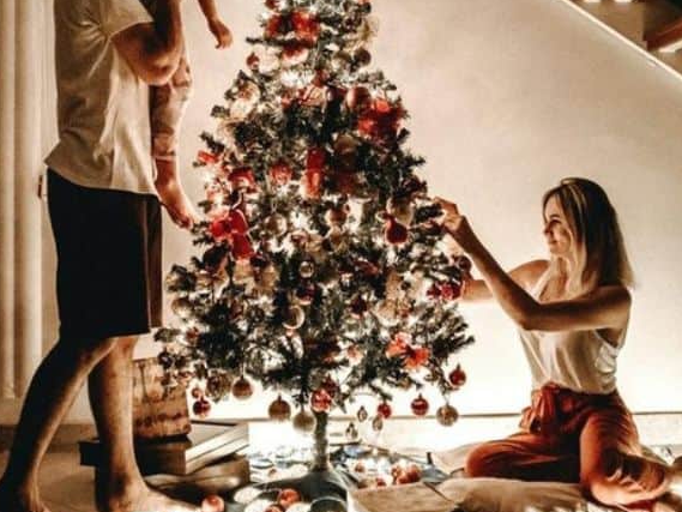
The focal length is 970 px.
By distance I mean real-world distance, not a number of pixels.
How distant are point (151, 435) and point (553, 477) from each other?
112 cm

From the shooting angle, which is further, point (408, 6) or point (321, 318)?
point (408, 6)

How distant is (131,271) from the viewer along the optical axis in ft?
7.43

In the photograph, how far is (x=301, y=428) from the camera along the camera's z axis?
253 centimetres

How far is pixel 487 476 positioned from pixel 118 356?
1.04 metres

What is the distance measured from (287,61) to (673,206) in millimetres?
1629

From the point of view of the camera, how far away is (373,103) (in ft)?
8.19

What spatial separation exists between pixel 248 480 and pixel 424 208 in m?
0.96

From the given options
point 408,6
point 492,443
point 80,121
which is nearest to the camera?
point 80,121

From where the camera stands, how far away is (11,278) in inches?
125

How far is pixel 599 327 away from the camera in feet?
8.78

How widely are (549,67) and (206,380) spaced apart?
65.2 inches

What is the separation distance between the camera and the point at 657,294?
3449mm

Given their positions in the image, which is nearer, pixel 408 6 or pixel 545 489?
pixel 545 489

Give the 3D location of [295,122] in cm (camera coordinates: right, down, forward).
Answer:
(-12, -34, 249)

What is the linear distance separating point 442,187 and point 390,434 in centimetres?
85

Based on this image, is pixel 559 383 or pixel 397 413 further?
pixel 397 413

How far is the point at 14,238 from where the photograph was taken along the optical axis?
3168 mm

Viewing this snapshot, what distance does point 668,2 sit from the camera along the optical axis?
328 cm

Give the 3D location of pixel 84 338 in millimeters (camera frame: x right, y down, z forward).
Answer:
(-590, 189, 2228)

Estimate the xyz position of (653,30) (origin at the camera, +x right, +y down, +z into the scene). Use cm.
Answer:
(104, -75, 326)

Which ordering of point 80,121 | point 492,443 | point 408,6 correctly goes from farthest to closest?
1. point 408,6
2. point 492,443
3. point 80,121

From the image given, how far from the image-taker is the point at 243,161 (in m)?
2.51
